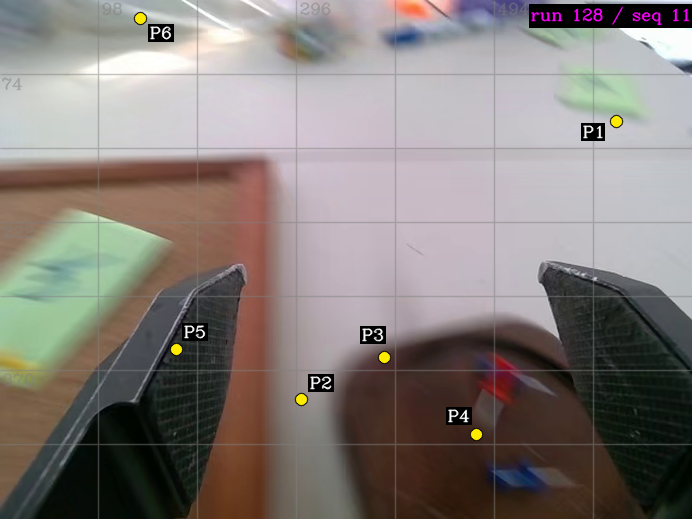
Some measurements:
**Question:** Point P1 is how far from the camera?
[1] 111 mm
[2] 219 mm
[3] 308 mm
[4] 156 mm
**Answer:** [3]

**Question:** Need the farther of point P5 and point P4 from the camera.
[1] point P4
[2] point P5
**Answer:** [1]

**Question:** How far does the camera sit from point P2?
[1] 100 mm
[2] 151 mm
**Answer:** [2]

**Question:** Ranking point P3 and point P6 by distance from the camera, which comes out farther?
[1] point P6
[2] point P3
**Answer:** [1]

